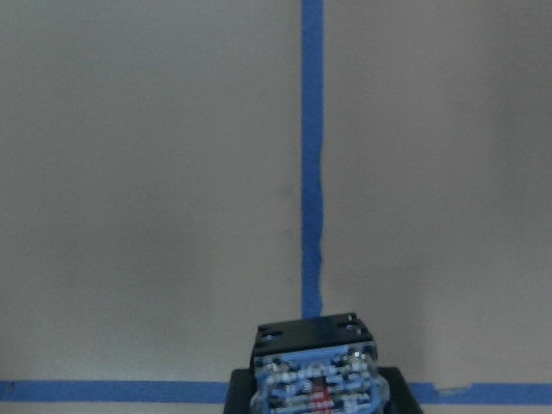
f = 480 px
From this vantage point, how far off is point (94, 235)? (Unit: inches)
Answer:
8.7 inches.
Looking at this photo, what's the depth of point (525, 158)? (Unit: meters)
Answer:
0.213 meters.
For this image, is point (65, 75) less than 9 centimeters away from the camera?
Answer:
No.
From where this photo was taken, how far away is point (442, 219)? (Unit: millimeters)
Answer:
214 millimeters.
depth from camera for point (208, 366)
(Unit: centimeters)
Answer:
21.7 centimeters.
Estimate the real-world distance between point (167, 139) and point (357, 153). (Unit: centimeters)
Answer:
8.6 centimeters.
